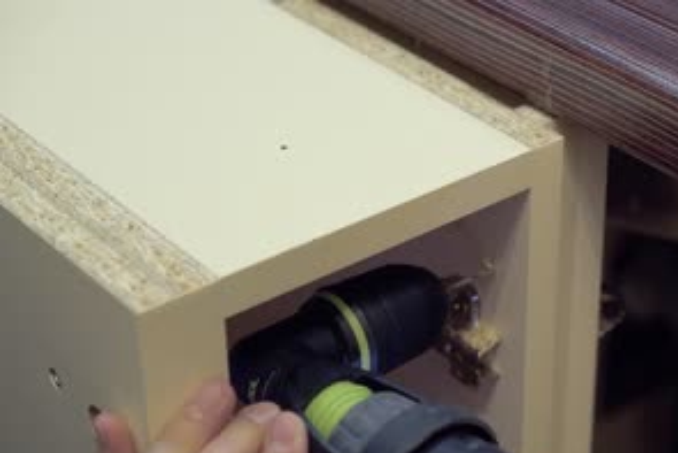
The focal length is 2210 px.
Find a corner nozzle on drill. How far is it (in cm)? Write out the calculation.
Location: (373, 329)
Edges: (233, 352), (479, 311)
Size in pixels = √((479 - 233)² + (352 - 311)²) = 249 px
True size ≈ 8.6 cm
Depth = focal length × true size / size in pixels = 2210 × 8.6 / 249 = 76.3 cm
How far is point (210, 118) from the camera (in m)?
0.777
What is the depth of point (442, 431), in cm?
69.8
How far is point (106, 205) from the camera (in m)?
0.725
